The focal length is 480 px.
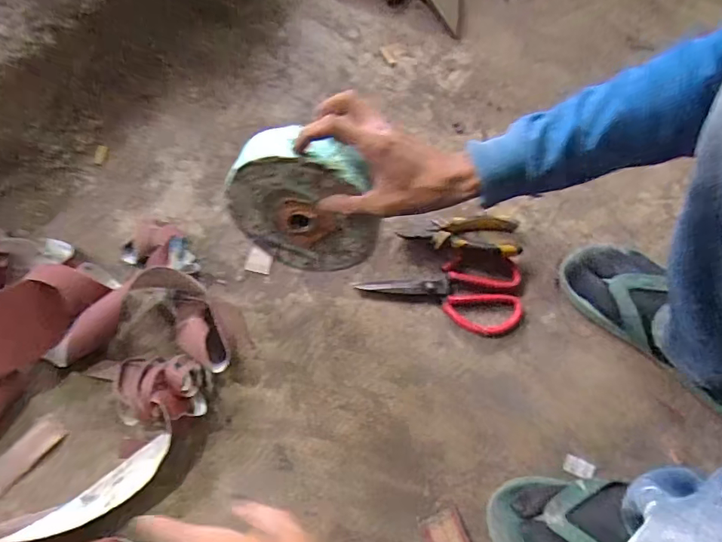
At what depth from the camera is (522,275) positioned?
60.1cm

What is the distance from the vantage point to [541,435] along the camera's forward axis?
1.796ft

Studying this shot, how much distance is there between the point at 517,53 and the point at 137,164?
57.2 centimetres

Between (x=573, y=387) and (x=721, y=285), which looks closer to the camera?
(x=721, y=285)

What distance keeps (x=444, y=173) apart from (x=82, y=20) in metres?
0.520

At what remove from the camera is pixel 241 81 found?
2.216ft

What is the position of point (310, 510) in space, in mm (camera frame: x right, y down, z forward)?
(-56, 264, 531)

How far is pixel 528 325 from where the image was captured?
58.1 cm

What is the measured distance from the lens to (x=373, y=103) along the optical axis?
0.677 meters

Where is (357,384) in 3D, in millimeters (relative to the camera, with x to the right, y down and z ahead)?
(-4, 134, 568)

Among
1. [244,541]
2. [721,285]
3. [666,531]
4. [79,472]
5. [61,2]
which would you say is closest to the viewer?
[666,531]

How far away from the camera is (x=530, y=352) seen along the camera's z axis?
0.570 metres

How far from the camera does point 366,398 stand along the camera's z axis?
0.563m

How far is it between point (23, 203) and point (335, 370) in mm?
468

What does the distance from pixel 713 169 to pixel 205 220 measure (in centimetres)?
52.7

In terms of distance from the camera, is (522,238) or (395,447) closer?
(395,447)

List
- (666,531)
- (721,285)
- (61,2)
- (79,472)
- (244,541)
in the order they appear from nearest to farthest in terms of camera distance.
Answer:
(666,531), (244,541), (721,285), (79,472), (61,2)

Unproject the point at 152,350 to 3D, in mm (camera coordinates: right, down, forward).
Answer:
(-252, 96, 581)

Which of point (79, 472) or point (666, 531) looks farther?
point (79, 472)

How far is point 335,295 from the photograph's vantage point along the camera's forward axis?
59.5cm

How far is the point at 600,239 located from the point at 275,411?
0.463 metres

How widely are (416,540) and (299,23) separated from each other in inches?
27.41

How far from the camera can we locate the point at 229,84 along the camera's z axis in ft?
2.213
